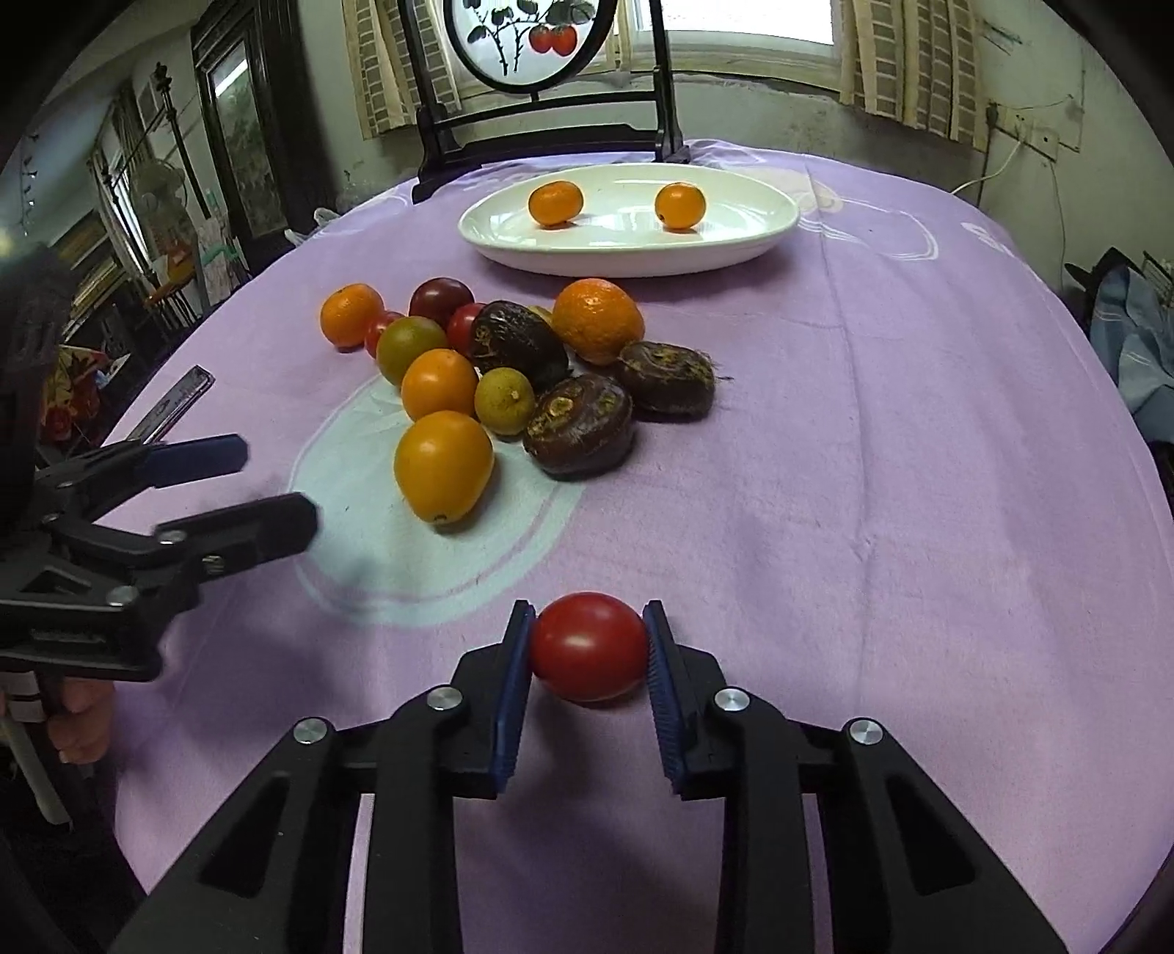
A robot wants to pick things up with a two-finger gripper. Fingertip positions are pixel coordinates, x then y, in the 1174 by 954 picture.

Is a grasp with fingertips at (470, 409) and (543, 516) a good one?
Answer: No

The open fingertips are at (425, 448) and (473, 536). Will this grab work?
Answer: Yes

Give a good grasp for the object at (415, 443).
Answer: [[388, 522], [522, 445]]

